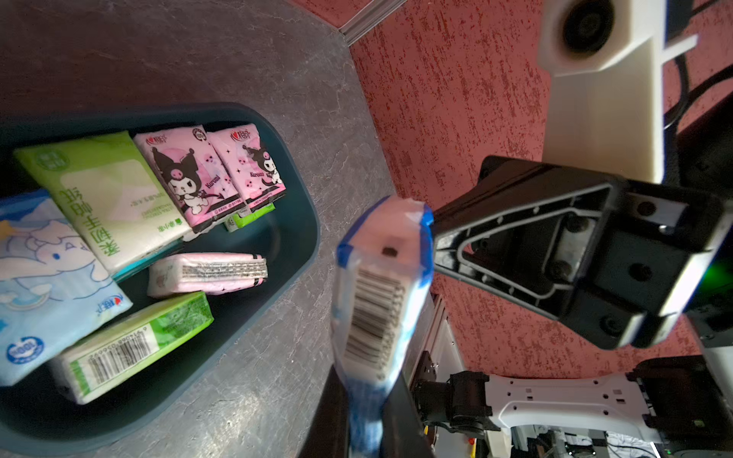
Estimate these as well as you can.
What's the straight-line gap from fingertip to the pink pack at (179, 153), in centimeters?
19.9 centimeters

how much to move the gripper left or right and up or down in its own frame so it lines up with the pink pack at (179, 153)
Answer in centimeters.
left by 13.9 centimeters, up by 4.7 centimeters

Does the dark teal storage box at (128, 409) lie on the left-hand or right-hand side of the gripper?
left

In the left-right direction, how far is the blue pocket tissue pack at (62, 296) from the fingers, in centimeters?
left by 15.3 centimeters

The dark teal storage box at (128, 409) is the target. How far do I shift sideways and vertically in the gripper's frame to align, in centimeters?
left by 13.5 centimeters, down by 6.6 centimeters

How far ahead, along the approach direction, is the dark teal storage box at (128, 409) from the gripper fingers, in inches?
1.0 inches

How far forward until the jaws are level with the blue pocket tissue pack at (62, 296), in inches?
1.5 inches

